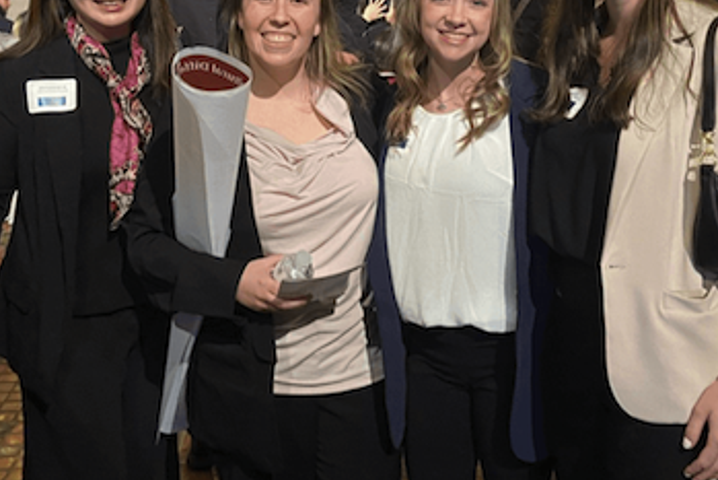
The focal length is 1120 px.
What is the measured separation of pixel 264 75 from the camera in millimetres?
2210

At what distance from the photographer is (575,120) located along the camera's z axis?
1981 mm

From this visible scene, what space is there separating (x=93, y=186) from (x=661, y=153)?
1.11 m

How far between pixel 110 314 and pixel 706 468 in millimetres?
1174

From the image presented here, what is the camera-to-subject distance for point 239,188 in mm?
2067

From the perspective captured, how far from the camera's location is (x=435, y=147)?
2.19m

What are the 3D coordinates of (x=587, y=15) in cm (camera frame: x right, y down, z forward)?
(42, -41, 201)

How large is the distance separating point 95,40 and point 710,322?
4.28 feet

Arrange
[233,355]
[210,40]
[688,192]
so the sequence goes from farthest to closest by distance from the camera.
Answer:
[210,40]
[233,355]
[688,192]

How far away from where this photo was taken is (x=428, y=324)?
2178 millimetres

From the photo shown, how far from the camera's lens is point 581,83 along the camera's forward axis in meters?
2.02

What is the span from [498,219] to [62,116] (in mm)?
887

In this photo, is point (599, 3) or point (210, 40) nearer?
point (599, 3)

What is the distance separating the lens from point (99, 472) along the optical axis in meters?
2.30

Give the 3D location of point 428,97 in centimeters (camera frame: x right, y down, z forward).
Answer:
(14, -29, 226)

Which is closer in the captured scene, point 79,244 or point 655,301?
point 655,301

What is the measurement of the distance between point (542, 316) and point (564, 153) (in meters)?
0.34

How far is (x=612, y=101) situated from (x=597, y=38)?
217 mm

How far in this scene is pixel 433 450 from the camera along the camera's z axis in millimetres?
2253

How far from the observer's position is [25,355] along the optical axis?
7.43 ft

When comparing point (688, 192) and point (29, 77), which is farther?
point (29, 77)

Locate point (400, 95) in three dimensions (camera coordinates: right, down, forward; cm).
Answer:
(9, -30, 230)

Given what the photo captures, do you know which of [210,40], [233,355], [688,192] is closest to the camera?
[688,192]
